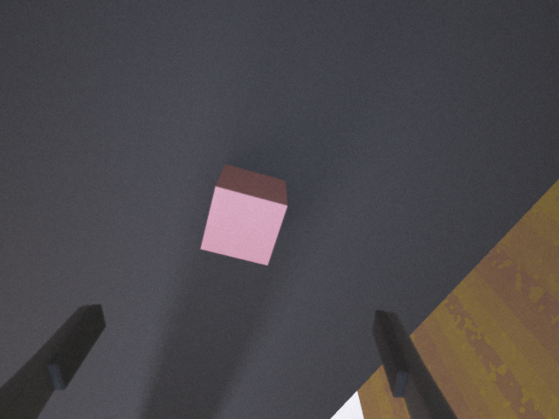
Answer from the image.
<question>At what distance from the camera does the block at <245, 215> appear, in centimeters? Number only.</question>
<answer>19.7</answer>
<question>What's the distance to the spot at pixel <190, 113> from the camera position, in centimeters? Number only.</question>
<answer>21.4</answer>
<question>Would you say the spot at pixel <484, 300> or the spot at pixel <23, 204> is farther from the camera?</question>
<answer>spot at pixel <484, 300></answer>
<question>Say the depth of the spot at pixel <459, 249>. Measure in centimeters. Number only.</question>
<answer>25.5</answer>
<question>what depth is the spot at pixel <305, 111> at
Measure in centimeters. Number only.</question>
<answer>21.4</answer>
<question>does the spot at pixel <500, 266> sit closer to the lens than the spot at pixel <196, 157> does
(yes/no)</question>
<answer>no</answer>
